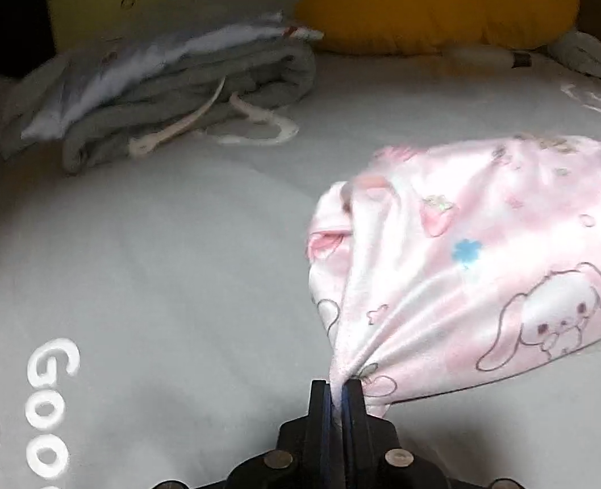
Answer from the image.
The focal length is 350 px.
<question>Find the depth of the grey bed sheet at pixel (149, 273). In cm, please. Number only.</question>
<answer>17.6</answer>
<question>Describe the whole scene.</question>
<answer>A black two-fingered gripper pinches a pale pink cloth printed with a cartoon bunny, a strawberry and a blue flower. It is above a grey surface with white lettering, which looks like a bed. Folded grey fabric lies at the back left, and something yellow-orange sits at the back.</answer>
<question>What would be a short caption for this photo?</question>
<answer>Gripper holding pink bunny-print fabric</answer>
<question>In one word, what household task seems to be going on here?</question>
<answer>Folding</answer>
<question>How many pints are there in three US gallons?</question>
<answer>There are 24 pints in three US gallons.</answer>
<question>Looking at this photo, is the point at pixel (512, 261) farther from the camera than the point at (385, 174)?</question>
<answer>nope</answer>
